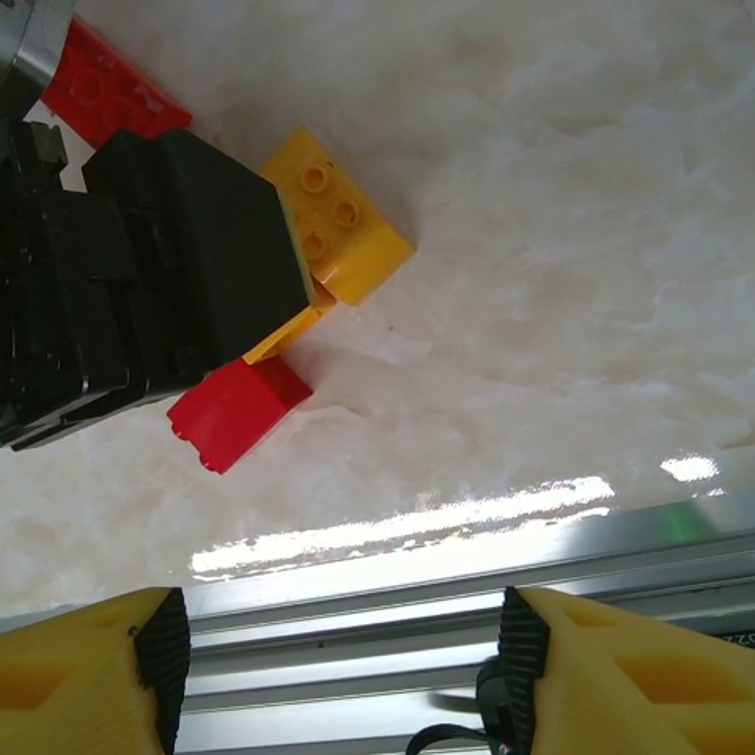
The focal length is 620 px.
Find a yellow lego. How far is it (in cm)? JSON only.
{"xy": [353, 250], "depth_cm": 21.6}
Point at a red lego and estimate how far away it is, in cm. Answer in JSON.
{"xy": [98, 93], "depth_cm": 22.6}
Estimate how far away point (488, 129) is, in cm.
21.7
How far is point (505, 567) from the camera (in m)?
0.244
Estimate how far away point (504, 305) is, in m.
0.226
